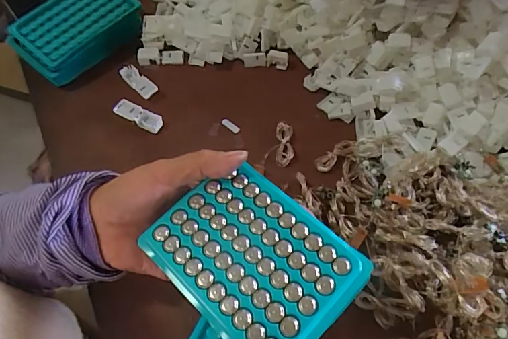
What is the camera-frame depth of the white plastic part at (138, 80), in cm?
45.5
